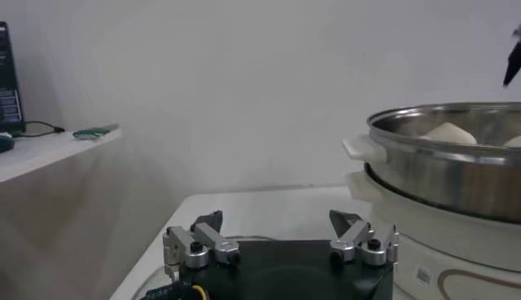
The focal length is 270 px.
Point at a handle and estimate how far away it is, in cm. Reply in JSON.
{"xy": [364, 150], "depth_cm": 34.5}
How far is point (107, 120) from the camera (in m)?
0.708
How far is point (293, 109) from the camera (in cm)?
66.0
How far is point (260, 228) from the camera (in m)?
0.542
